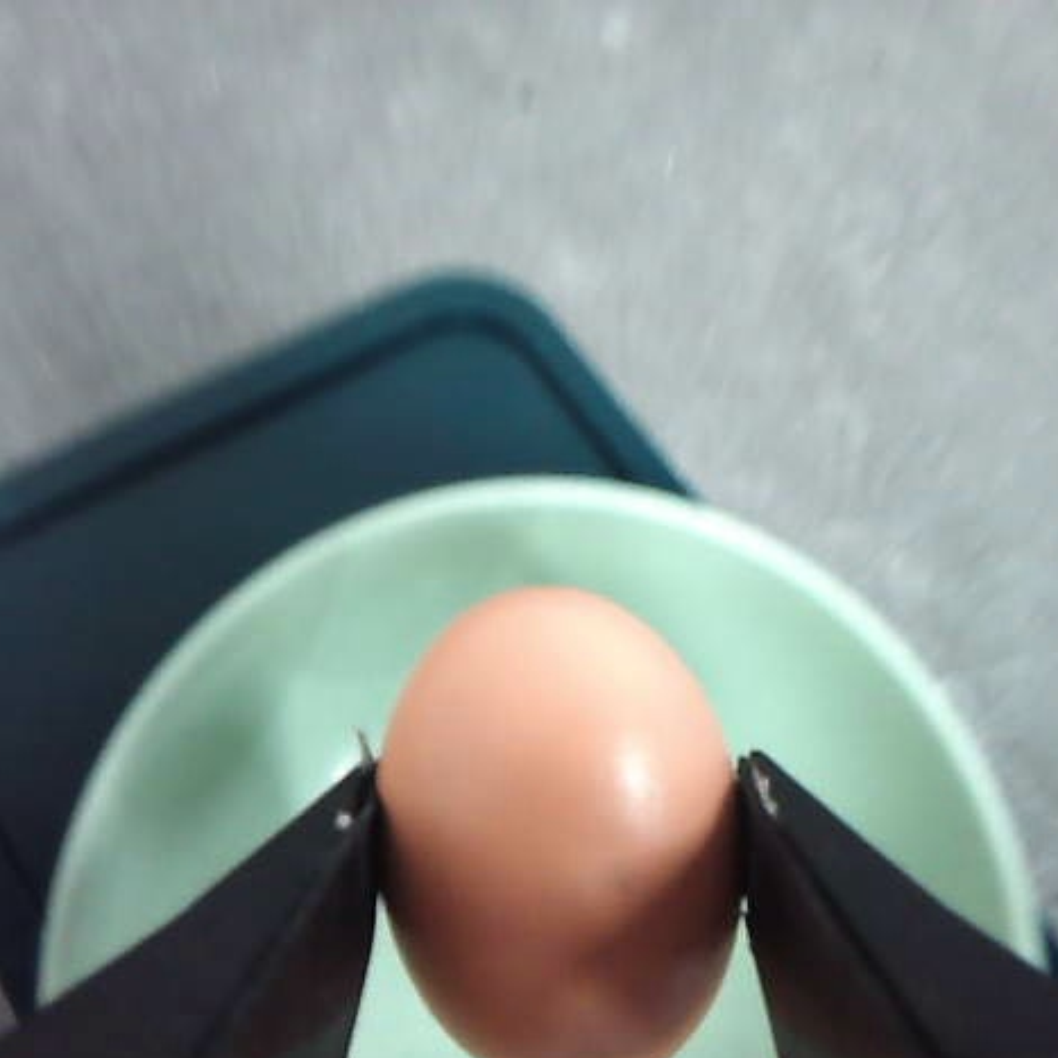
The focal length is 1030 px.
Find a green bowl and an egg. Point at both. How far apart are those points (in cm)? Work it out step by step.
Green bowl: pixel (232, 737), depth ≈ 16.3 cm
Egg: pixel (558, 877), depth ≈ 10.1 cm
Offset in the image plane ≈ 5.2 cm
Depth offset = 16.3 − 10.1 = 6.2 cm
Straight-line distance = √(offset in the image plane² + depth offset²) = √(5.2² + 6.2²) = 8.1 cm
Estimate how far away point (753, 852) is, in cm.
11.2
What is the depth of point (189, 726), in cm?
15.5
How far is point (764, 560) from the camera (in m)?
0.17
